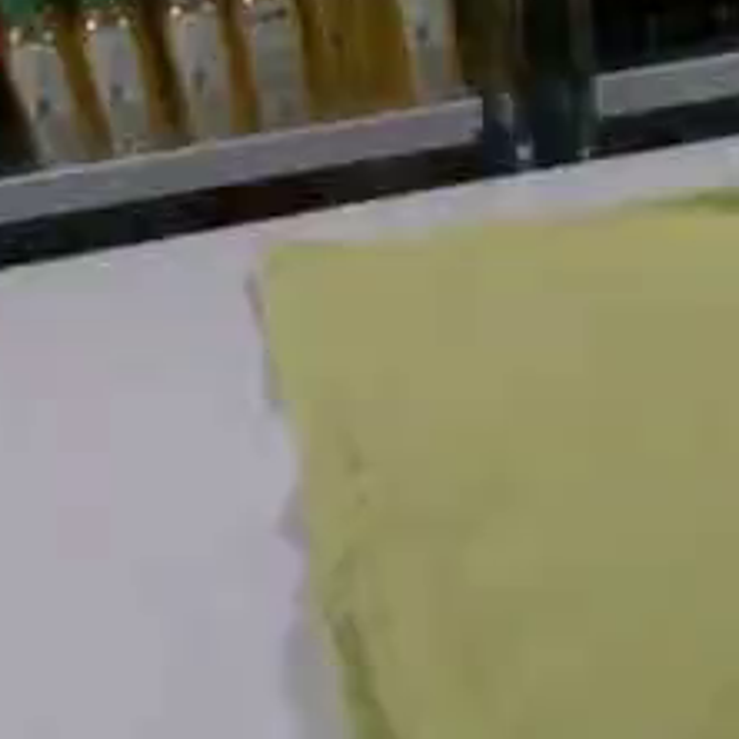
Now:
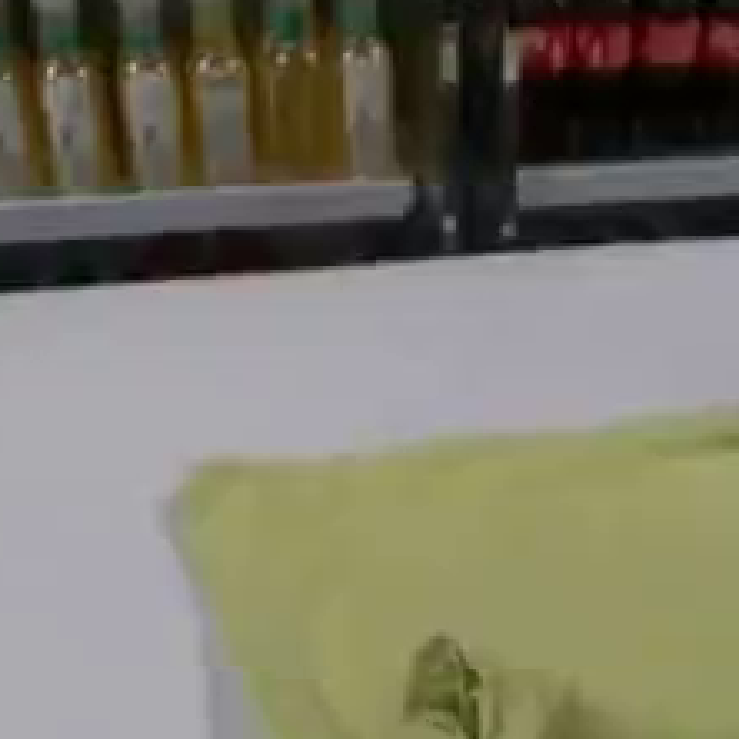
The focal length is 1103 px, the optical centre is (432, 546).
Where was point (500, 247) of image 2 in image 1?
[576, 160]
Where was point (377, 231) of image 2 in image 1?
[447, 160]
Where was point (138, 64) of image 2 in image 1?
[180, 6]
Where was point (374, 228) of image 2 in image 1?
[443, 157]
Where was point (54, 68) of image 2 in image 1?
[95, 20]
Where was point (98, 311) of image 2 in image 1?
[153, 268]
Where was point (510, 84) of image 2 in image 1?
out of view
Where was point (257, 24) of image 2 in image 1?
out of view
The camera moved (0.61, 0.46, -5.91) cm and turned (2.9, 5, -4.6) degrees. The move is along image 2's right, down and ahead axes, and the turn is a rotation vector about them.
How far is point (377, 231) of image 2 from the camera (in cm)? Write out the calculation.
Match in image 1: (447, 160)
Lens distortion: small
Corrected for the turn = (447, 160) rotated by (-2.9, -5, 4.6) degrees = (380, 220)
Shift in y = 220 - 231 = -11 px
Pixels from centre = 220 - 546 = -326 px
Depth = (focal length * move down - pixels from centre * move ahead) / shift = (1103 * 0.46 - (-326) * (-5.91)) / (-11) = (507.38 - 1926.66) / (-11) = -1419.28 / (-11) = 129.0 cm
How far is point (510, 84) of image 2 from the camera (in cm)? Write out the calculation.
Match in image 1: out of view, so can't triangulate
Estimated depth ~ 105.4 cm
